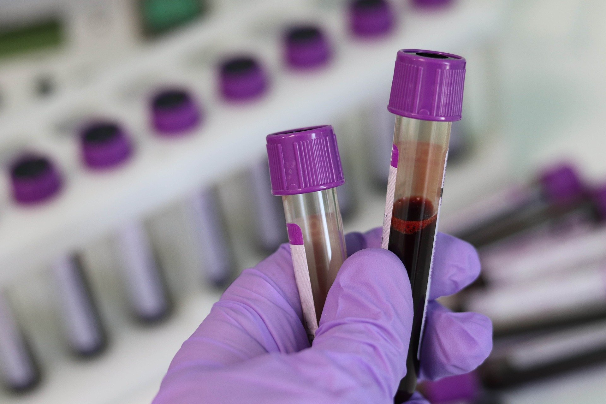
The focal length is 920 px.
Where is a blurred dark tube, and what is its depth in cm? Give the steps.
Location: (525, 207)
Endpoints: (454, 232), (583, 185)
Size in the image = √((583 - 454)² + (232 - 185)²) = 137 px
Real size ≈ 5.3 cm
Distance from the camera = focal length × real size / size in the image = 920 × 5.3 / 137 = 35.6 cm
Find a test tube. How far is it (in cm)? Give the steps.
Location: (310, 210)
Endpoints: (303, 129), (312, 338)
Size in the image = √((312 - 303)² + (338 - 129)²) = 209 px
Real size ≈ 4.6 cm
Distance from the camera = focal length × real size / size in the image = 920 × 4.6 / 209 = 20.2 cm
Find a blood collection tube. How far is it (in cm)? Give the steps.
Location: (418, 172)
Endpoints: (403, 400), (428, 51)
Size in the image = √((428 - 403)² + (400 - 51)²) = 350 px
Real size ≈ 7.5 cm
Distance from the camera = focal length × real size / size in the image = 920 × 7.5 / 350 = 19.7 cm
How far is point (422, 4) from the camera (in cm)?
34.6
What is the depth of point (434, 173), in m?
0.199
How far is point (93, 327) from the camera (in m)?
0.305
